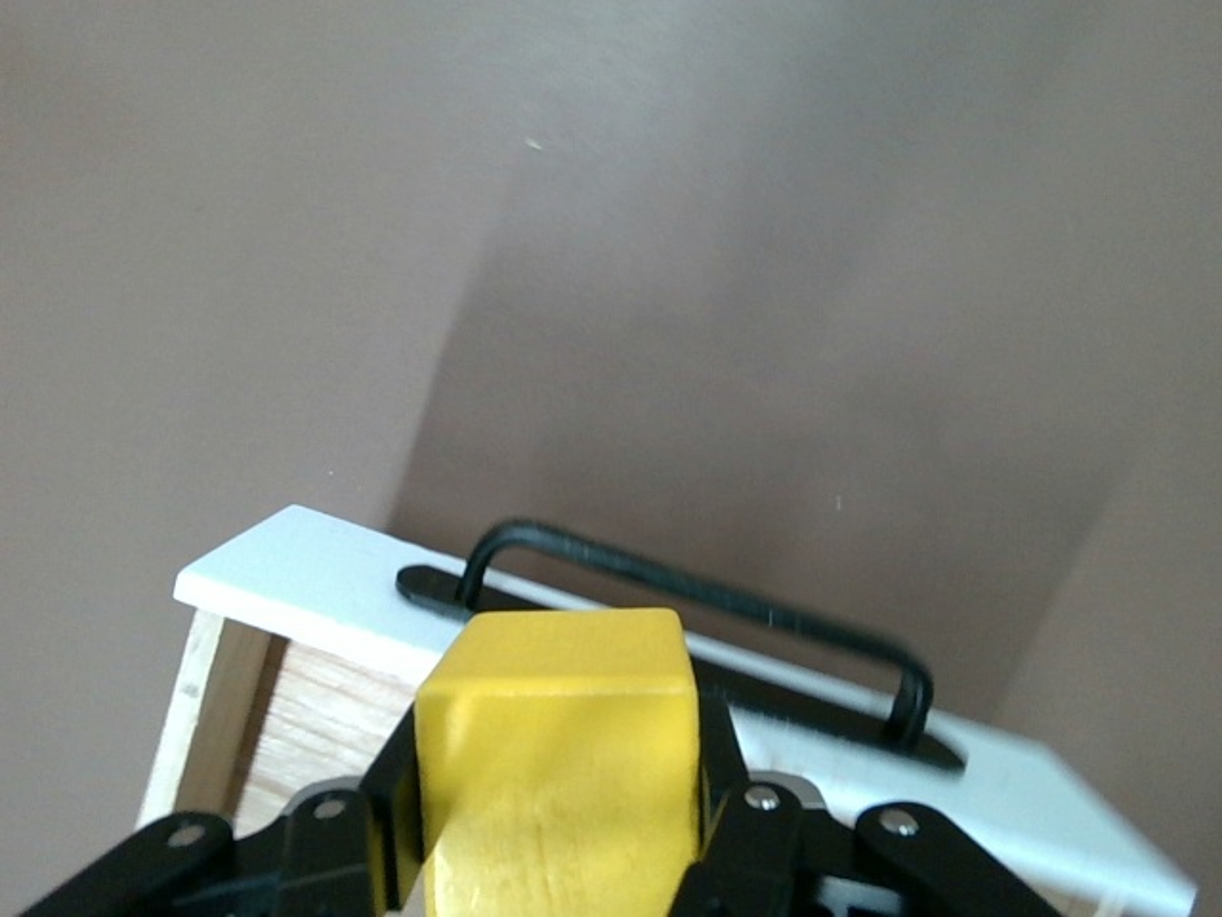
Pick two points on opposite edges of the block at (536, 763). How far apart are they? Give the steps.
Real span ≈ 4.9 cm
Edges: (421, 763), (697, 763)
Span in pixels = 697 - 421 = 276 px
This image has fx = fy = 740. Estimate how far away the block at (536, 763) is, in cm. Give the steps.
Distance = focal length * real span / span in pixels = 740 * 4.9 / 276 = 13.1 cm
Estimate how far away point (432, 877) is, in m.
0.132
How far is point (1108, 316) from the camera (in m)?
0.368
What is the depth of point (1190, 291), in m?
0.365
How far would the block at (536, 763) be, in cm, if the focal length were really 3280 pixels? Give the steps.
Distance = focal length * real span / span in pixels = 3280 * 4.9 / 276 = 58.2 cm
